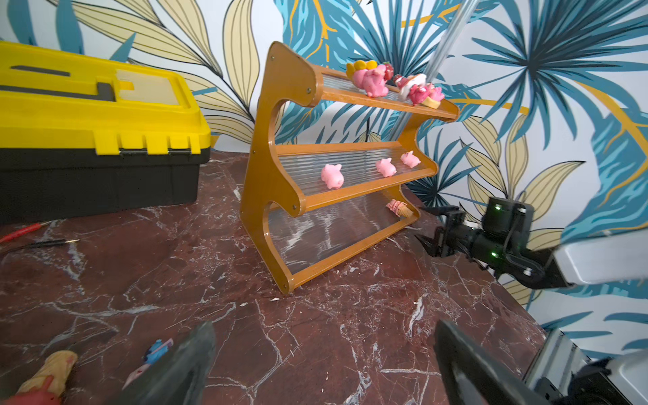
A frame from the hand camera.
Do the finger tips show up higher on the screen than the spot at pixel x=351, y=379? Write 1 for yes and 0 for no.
1
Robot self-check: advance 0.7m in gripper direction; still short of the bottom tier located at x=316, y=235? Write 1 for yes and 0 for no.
0
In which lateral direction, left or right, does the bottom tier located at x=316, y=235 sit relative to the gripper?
left
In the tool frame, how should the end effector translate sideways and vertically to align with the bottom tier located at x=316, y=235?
0.017m to the left, then 0.209m down
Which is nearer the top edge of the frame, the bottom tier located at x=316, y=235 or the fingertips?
the bottom tier located at x=316, y=235
